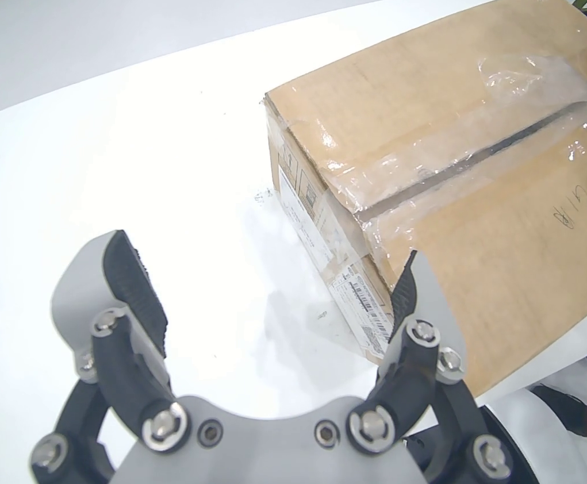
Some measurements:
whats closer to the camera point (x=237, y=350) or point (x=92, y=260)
Point (x=92, y=260)
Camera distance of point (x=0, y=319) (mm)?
300 mm
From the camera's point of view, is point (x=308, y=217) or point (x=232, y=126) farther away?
Point (x=232, y=126)
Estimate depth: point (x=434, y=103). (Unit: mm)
202 mm
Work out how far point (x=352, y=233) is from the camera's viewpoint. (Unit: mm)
180 mm
